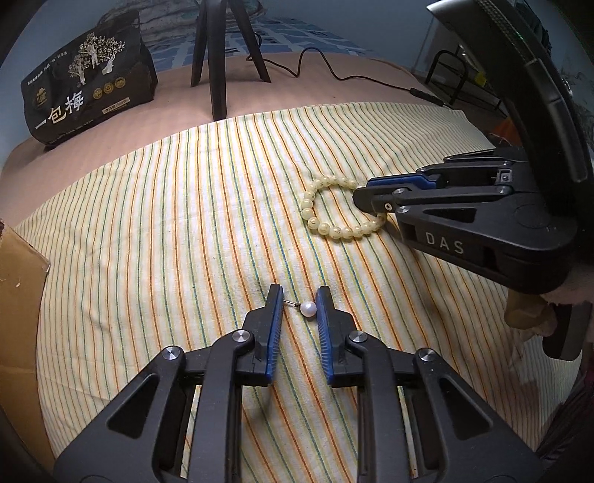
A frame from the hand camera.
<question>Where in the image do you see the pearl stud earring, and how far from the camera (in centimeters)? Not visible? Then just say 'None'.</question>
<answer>307,307, 11 cm</answer>
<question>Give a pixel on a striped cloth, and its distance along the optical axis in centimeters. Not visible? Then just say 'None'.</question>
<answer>186,223, 14 cm</answer>
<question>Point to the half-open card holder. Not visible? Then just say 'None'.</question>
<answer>None</answer>
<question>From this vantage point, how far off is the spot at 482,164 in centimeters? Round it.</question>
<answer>10 cm.</answer>
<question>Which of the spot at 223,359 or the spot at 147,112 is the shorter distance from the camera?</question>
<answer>The spot at 223,359.</answer>
